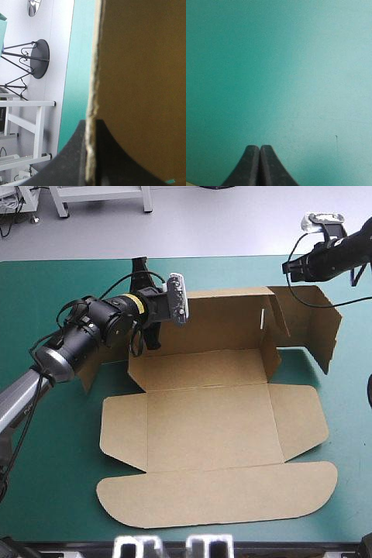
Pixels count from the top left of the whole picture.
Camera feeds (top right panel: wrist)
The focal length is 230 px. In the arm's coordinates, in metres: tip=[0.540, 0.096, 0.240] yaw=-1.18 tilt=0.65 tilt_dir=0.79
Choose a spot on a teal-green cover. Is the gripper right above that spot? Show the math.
Teal-green cover: pixel (303, 70)
Where the gripper would land: (295, 159)
Offset right in the image ≈ 0.012 m
Offset up in the image ≈ 0.112 m
Image right, in the arm's axes = (cos(yaw), sin(yaw)) = (cos(-1.18), sin(-1.18)) = (0.381, -0.925)
Image up, in the arm's axes = (-sin(yaw), cos(yaw)) = (0.925, 0.381)
Move = offset right × image right + offset up × image up = 0.012 × (0.381, -0.925) + 0.112 × (0.925, 0.381) = (0.108, 0.032) m
Goal = tip + move = (0.540, 0.096) + (0.108, 0.032) = (0.648, 0.128) m
Length of the move = √(0.108² + 0.032²) = 0.113 m
Lined up (within 0.02 m)? 0.113 ≥ 0.02, so no
